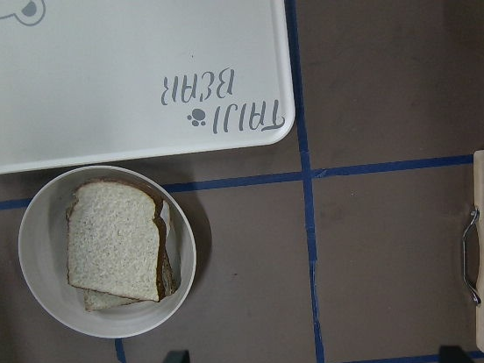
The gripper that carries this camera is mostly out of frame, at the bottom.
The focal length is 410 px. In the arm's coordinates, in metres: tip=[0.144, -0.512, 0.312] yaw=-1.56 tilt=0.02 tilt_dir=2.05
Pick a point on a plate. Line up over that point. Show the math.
Plate: at (43, 234)
Spot straight below the gripper: (298, 232)
Gap right in the image ≈ -0.294 m
Gap up in the image ≈ 0.002 m
Image right, in the arm's axes = (cos(yaw), sin(yaw)) = (cos(-1.56), sin(-1.56)) = (0.011, -1.000)
Image up, in the arm's axes = (-sin(yaw), cos(yaw)) = (1.000, 0.011)
Move = gap right × image right + gap up × image up = -0.294 × (0.011, -1.000) + 0.002 × (1.000, 0.011) = (-0.001, 0.294) m
Goal = tip + move = (0.144, -0.512) + (-0.001, 0.294) = (0.143, -0.218) m
Distance to move = √((-0.001)² + 0.294²) = 0.294 m
Lined up to begin with (within 0.02 m)? 0.294 ≥ 0.02, so no
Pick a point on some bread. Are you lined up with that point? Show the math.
Bread: at (117, 237)
Spot straight below the gripper: (298, 232)
Gap right in the image ≈ -0.194 m
Gap up in the image ≈ 0.004 m
Image right, in the arm's axes = (cos(yaw), sin(yaw)) = (cos(-1.56), sin(-1.56)) = (0.011, -1.000)
Image up, in the arm's axes = (-sin(yaw), cos(yaw)) = (1.000, 0.011)
Move = gap right × image right + gap up × image up = -0.194 × (0.011, -1.000) + 0.004 × (1.000, 0.011) = (0.002, 0.194) m
Goal = tip + move = (0.144, -0.512) + (0.002, 0.194) = (0.146, -0.318) m
Distance to move = √(0.002² + 0.194²) = 0.194 m
Lined up (within 0.02 m)? 0.194 ≥ 0.02, so no
